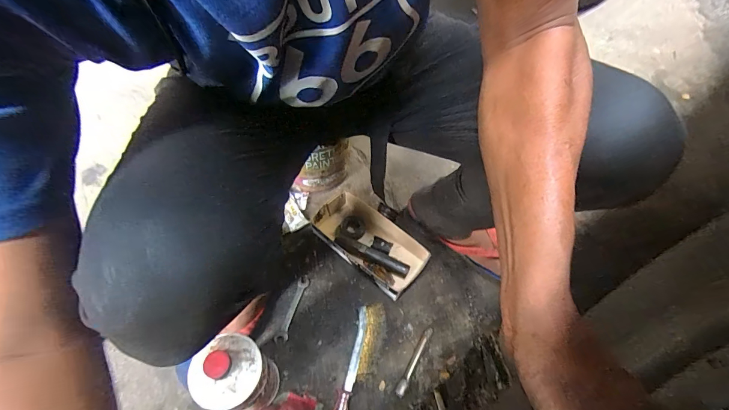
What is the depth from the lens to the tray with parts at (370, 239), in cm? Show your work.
Edge pixels: (322, 205), (414, 281)
Physical span across the view ~ 24.1 cm
Span in the image = sqrt((414 - 322)**2 + (281 - 205)**2) = 119 px
Focal length ~ 350 px
Distance from the camera = focal length * physical span / span in the image = 350 * 24.1 / 119 = 70.9 cm
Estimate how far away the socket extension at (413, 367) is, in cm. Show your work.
Edge pixels: (431, 327), (397, 396)
Physical span across the view ~ 13.4 cm
Span in the image = sqrt((431 - 397)**2 + (396 - 327)**2) = 77 px
Distance from the camera = focal length * physical span / span in the image = 350 * 13.4 / 77 = 60.9 cm
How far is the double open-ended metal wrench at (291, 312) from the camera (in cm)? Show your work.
Edge pixels: (306, 275), (280, 339)
Physical span across the view ~ 13.0 cm
Span in the image = sqrt((306 - 280)**2 + (339 - 275)**2) = 69 px
Distance from the camera = focal length * physical span / span in the image = 350 * 13.0 / 69 = 65.9 cm
